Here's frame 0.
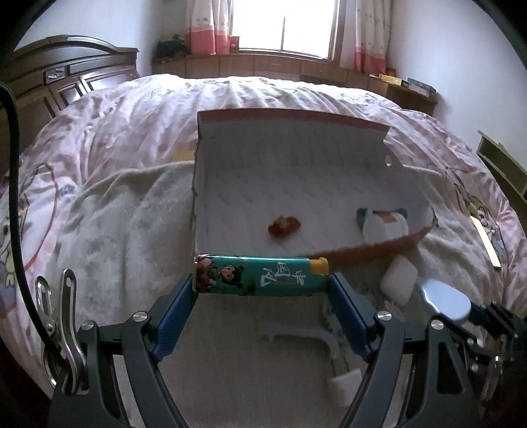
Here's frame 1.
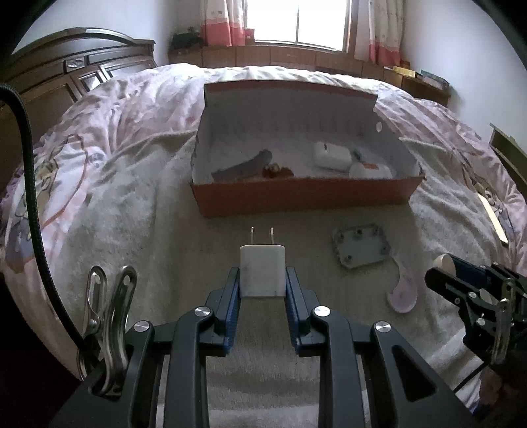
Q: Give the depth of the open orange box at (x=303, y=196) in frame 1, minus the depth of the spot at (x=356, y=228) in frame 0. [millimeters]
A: -33 mm
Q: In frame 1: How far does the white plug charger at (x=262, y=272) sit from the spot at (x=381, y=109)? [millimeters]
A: 550 mm
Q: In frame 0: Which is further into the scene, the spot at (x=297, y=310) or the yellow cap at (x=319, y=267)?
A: the spot at (x=297, y=310)
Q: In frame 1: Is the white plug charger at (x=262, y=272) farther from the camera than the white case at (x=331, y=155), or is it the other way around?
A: the white case
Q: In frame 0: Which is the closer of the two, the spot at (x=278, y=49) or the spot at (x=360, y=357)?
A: the spot at (x=360, y=357)
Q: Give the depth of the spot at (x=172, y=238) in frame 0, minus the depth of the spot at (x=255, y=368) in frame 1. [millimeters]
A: 74 mm
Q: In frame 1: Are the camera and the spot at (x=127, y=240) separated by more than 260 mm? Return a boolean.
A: false
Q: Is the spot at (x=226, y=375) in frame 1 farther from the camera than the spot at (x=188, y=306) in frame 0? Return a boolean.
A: true
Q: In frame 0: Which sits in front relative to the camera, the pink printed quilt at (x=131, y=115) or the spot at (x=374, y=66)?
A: the pink printed quilt at (x=131, y=115)
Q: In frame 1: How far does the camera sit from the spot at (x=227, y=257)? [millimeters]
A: 185 mm
